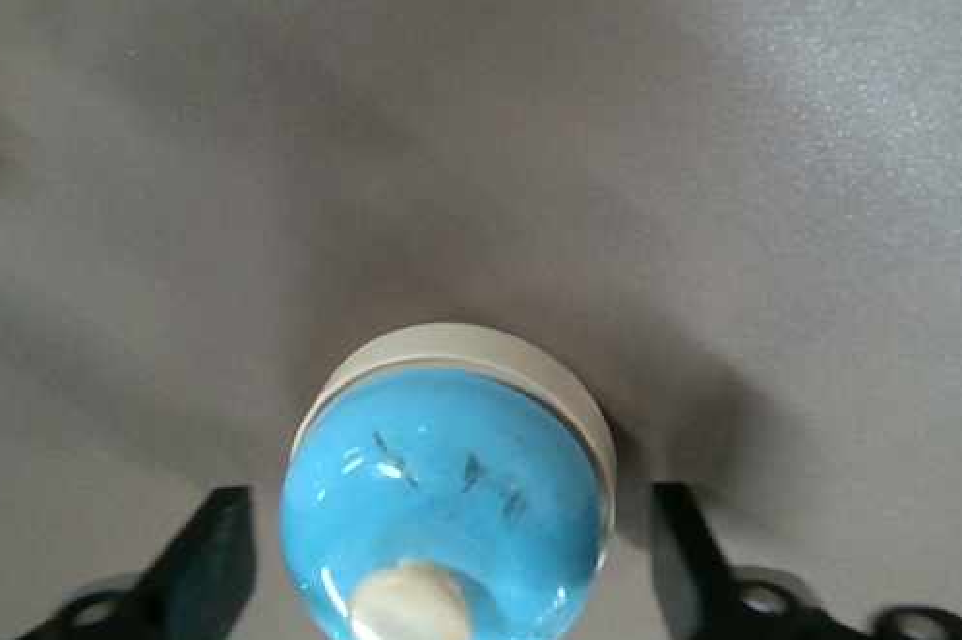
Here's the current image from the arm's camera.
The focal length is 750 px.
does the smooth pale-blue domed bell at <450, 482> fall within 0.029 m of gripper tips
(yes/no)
No
